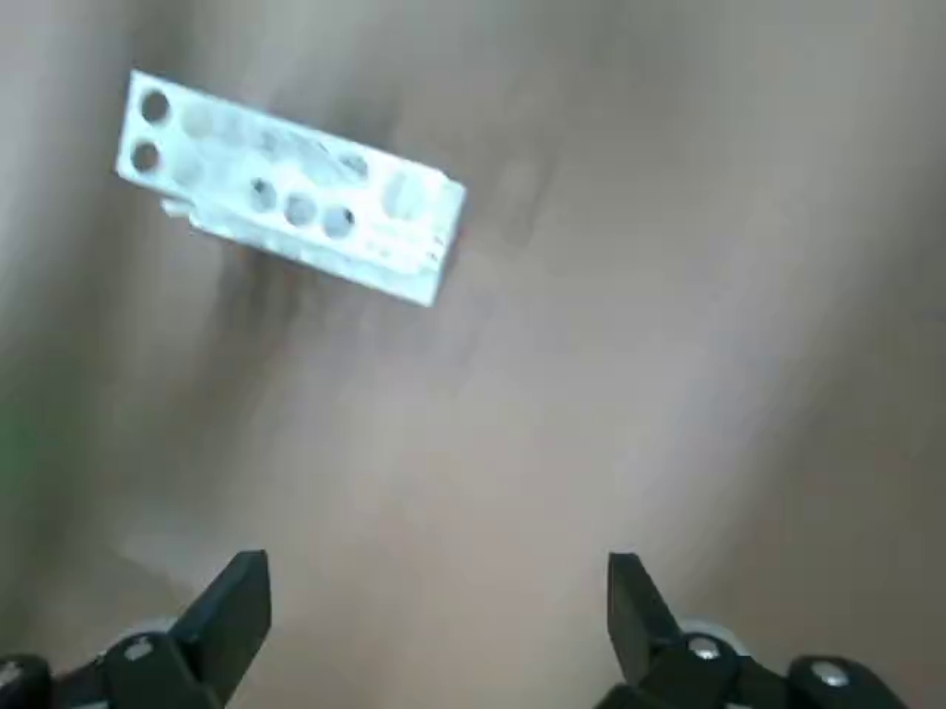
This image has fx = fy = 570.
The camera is 47 cm above the table.
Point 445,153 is 0 cm above the table.
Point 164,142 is 9 cm above the table.
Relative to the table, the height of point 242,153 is 9 cm.
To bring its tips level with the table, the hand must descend 33 cm.
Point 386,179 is 9 cm above the table.
